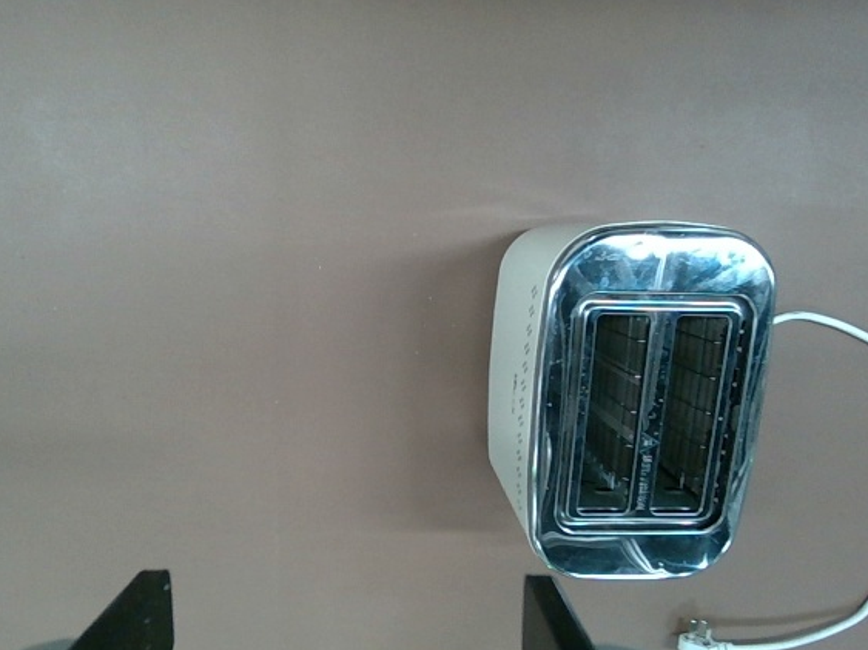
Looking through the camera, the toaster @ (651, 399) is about 15 inches away.
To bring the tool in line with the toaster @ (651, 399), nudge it right.
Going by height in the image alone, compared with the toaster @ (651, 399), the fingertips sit lower.
